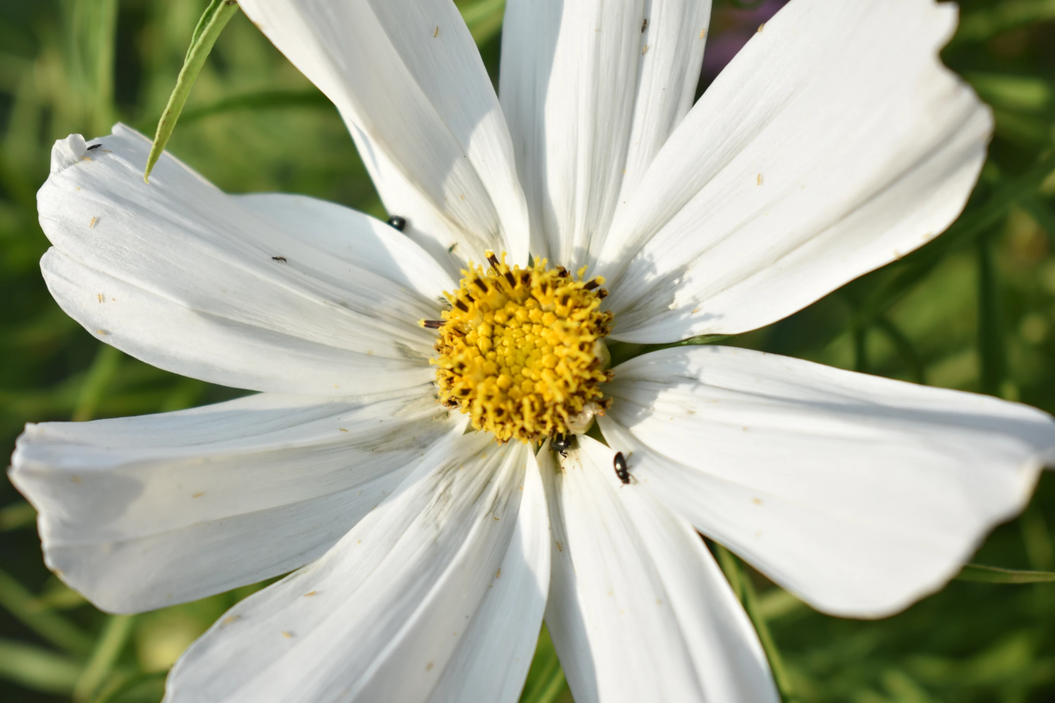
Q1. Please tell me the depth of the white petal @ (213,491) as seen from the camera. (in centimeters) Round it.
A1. roughly 8 cm

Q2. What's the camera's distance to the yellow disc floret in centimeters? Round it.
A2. roughly 8 cm

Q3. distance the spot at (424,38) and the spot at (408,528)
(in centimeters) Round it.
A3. roughly 4 cm

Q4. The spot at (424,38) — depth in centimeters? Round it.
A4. roughly 8 cm

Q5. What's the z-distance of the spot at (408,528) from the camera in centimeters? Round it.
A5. roughly 8 cm

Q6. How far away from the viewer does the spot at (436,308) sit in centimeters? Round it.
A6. roughly 9 cm

